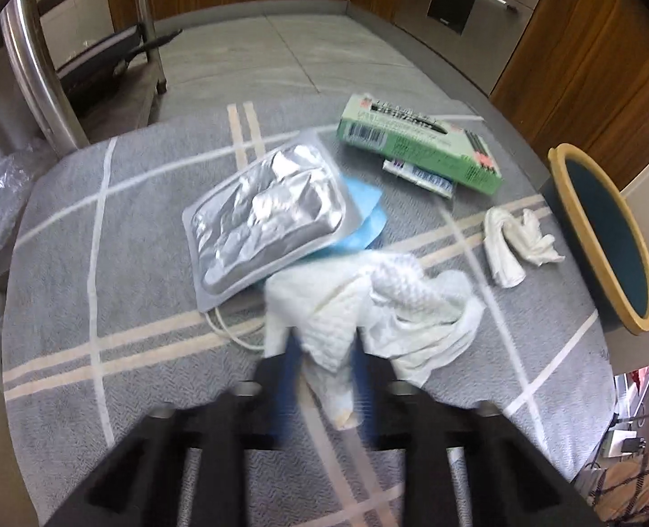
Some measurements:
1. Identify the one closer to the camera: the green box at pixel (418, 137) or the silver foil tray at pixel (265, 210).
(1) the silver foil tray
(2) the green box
1
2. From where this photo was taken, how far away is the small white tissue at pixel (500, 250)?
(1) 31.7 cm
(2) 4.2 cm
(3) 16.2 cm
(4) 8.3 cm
3
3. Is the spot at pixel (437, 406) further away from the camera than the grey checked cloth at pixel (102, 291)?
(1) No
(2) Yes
1
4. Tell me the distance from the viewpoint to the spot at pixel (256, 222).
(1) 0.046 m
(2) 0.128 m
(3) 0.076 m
2
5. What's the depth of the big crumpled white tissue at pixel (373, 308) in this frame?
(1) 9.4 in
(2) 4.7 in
2
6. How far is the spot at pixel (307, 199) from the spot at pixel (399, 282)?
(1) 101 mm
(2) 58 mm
2
